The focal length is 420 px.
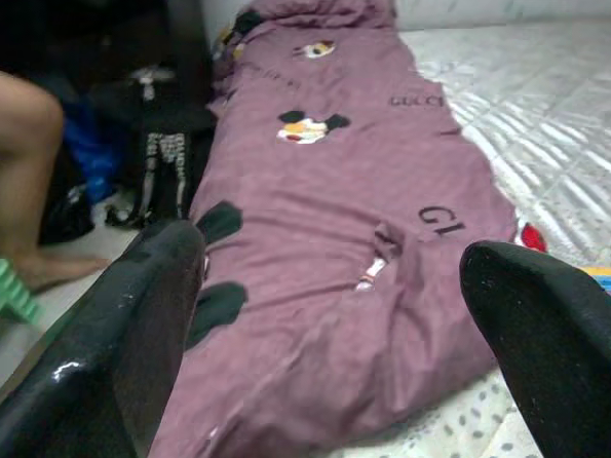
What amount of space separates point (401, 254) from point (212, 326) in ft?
0.654

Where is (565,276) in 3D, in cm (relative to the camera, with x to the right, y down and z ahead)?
(4.5, 0.8, 7.1)

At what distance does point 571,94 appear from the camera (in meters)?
0.837

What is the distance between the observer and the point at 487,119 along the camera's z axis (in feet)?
2.519

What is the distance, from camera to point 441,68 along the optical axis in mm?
1024

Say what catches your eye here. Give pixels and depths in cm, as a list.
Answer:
- green stool (0, 292): 87.0 cm

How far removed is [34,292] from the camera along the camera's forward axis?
39.95 inches

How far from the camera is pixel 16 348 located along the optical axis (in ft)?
2.893

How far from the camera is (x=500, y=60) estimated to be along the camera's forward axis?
105.1cm

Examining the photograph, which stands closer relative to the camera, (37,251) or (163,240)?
(163,240)

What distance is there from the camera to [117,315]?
0.202 ft

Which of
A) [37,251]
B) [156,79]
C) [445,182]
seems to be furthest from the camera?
[156,79]

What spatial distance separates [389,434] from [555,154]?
548 mm

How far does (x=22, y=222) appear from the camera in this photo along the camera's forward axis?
0.896 metres

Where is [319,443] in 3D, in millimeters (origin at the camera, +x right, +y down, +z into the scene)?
(10, 146, 282)

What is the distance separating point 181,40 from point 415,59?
60.8 centimetres

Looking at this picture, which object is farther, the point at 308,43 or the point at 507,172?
the point at 308,43

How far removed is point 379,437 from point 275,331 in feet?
0.387
